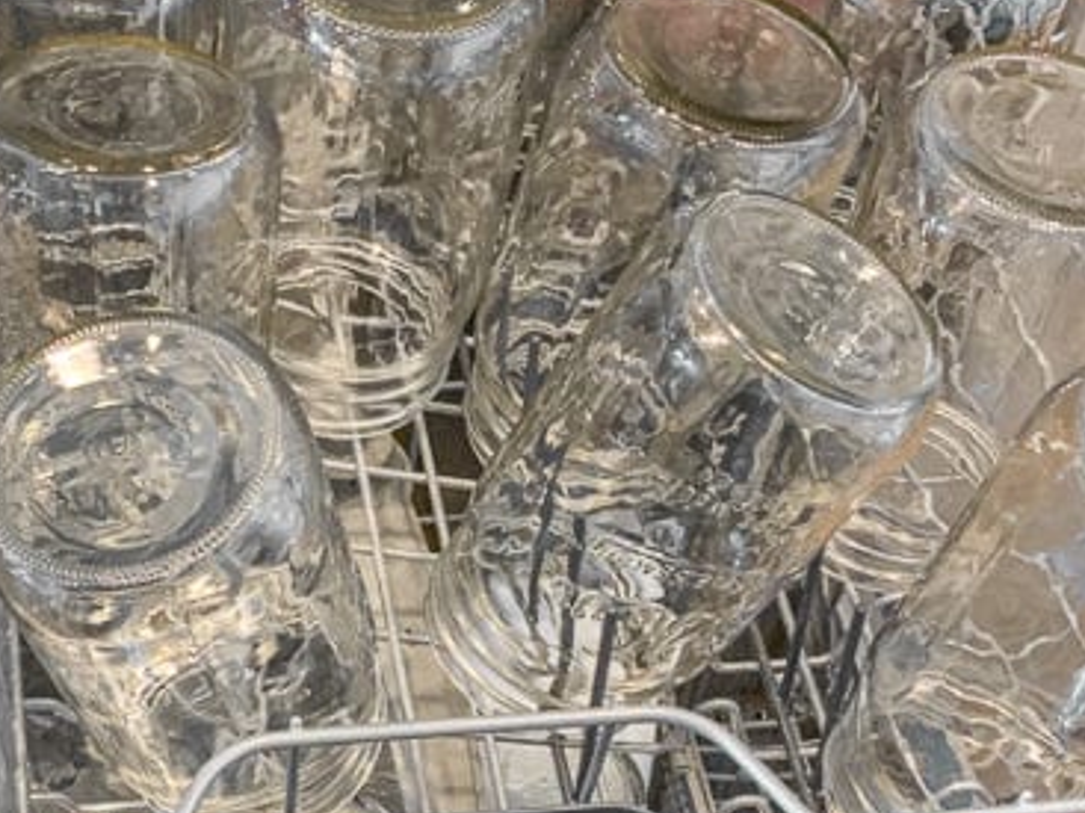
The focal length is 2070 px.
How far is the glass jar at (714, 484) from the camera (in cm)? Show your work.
Edge pixels: (857, 240), (480, 711)
Physical size ≈ 20.3 cm
Size in the image = √((857 − 480)² + (711 − 240)²) = 603 px
Depth = focal length × physical size / size in the image = 2070 × 20.3 / 603 = 69.7 cm
